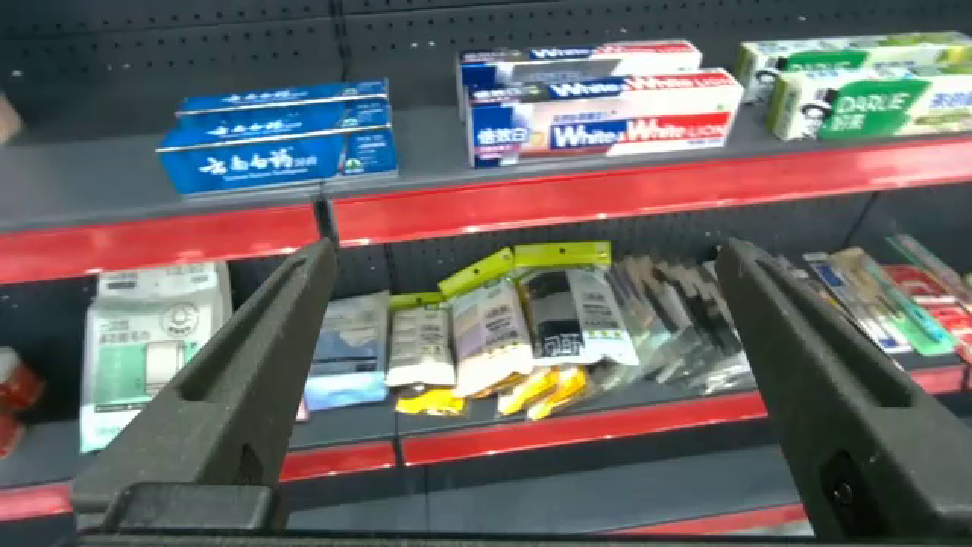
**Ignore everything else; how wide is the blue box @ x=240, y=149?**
About 0.065 m across.

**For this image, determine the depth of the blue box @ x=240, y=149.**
Depth: 0.394 m.

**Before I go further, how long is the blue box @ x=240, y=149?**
Maybe 0.177 m.

